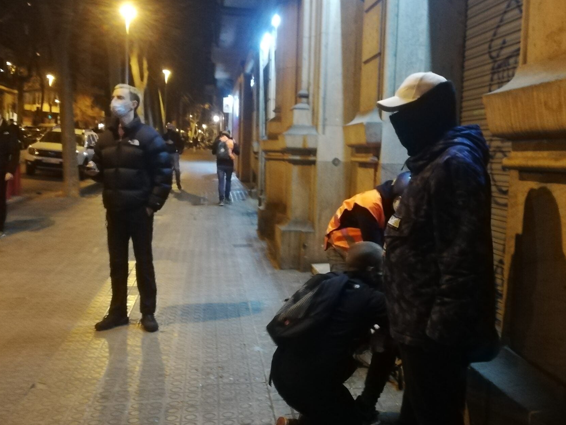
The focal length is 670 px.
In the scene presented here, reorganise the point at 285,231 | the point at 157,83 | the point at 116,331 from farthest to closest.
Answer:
the point at 157,83 → the point at 285,231 → the point at 116,331

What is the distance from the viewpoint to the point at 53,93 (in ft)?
245

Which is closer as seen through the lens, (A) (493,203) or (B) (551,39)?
(B) (551,39)

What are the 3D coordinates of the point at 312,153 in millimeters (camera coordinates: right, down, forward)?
(409, -816, 9270)

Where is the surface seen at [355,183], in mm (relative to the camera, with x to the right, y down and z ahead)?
(800, -320, 7306)

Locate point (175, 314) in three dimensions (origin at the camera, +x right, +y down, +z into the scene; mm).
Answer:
(-1065, 1017, 6789)

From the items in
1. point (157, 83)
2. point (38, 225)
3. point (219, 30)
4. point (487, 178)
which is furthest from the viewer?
point (157, 83)

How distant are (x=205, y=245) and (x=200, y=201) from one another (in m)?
7.39

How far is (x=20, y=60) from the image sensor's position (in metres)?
52.2

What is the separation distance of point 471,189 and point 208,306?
194 inches

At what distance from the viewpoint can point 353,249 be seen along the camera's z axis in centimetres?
372

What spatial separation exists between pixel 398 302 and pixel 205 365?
2836 mm

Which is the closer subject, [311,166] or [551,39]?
[551,39]

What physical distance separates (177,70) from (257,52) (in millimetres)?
28164

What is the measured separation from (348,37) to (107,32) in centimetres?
2087

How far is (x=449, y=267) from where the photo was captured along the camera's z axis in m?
2.51

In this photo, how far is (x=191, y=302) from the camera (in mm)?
7268

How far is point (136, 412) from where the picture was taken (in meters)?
4.39

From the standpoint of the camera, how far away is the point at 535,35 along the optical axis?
302 centimetres

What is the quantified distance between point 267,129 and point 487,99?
9931 mm

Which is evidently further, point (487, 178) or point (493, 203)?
point (493, 203)

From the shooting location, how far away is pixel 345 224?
4275 millimetres

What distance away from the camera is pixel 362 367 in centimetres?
510
